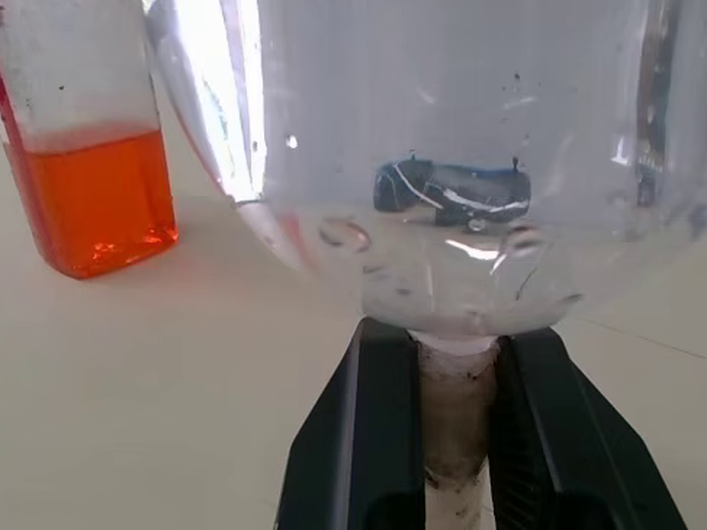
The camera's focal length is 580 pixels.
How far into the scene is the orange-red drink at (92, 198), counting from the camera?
24.5 centimeters

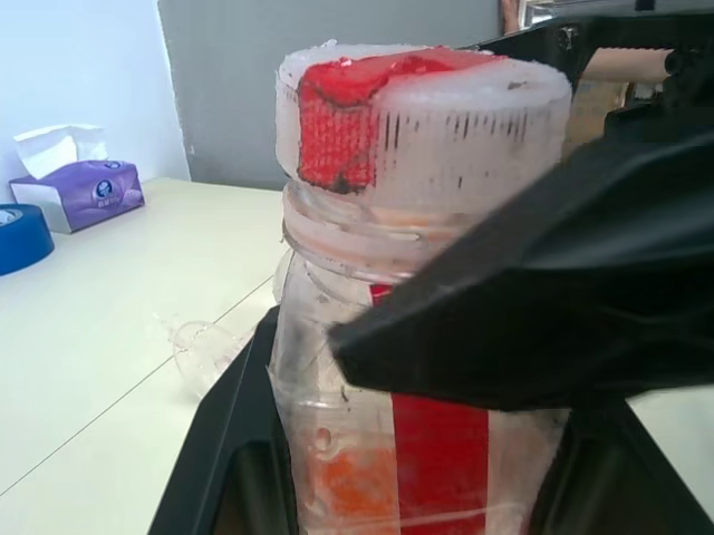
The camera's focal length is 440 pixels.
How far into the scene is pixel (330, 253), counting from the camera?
5.9 centimeters

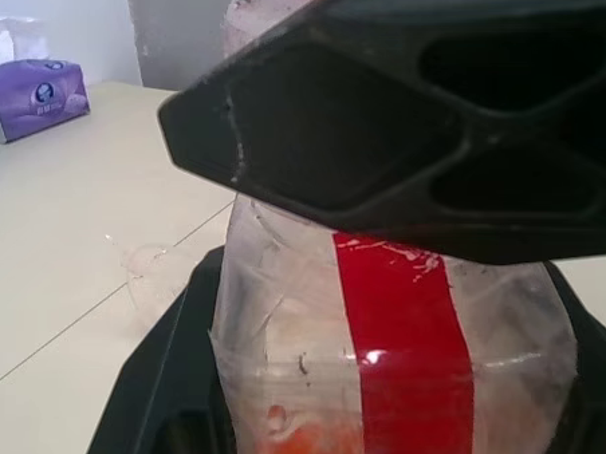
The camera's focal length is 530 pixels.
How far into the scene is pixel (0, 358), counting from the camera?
28.2 centimeters

